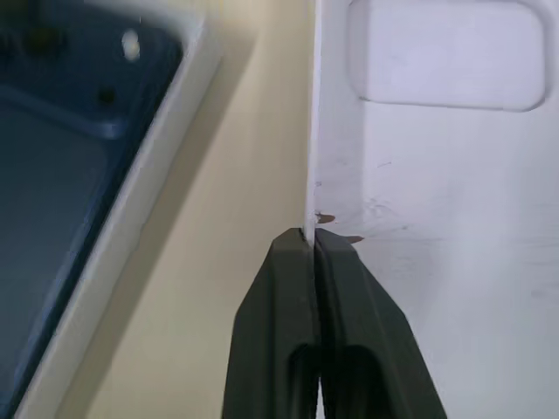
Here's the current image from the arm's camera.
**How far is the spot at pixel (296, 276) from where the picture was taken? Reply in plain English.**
Seen from the camera, the spot at pixel (296, 276) lies at a depth of 2.7 inches.

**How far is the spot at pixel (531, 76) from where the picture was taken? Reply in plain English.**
Seen from the camera, the spot at pixel (531, 76) lies at a depth of 4.9 inches.

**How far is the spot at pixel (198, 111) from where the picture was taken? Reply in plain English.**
Seen from the camera, the spot at pixel (198, 111) lies at a depth of 4.9 inches.

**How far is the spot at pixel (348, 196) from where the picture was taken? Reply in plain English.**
Seen from the camera, the spot at pixel (348, 196) lies at a depth of 4.5 inches.

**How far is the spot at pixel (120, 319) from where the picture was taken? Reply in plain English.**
Seen from the camera, the spot at pixel (120, 319) lies at a depth of 4.6 inches.

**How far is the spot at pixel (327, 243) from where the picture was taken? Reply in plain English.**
Seen from the camera, the spot at pixel (327, 243) lies at a depth of 3.2 inches.

